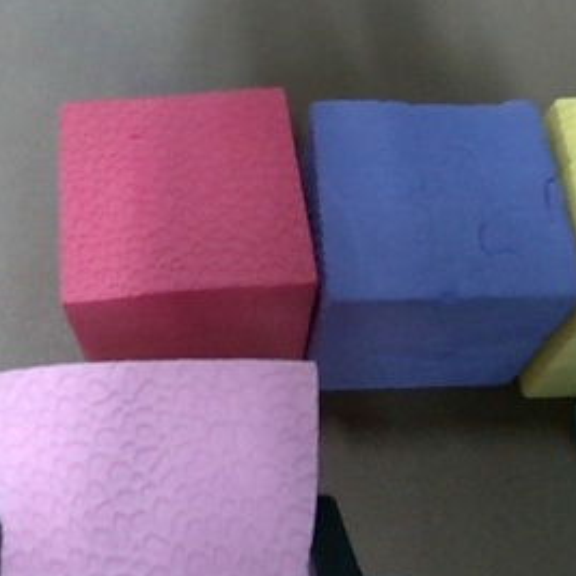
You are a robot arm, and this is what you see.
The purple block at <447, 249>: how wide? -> 6.1 cm wide.
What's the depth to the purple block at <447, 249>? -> Approximately 19.8 cm.
